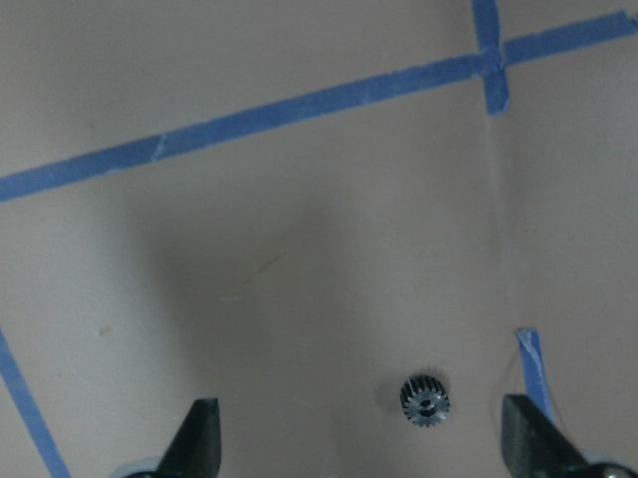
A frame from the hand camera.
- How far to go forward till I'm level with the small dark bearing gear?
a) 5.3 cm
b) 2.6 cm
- a
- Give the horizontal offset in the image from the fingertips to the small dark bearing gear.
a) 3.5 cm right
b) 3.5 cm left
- a
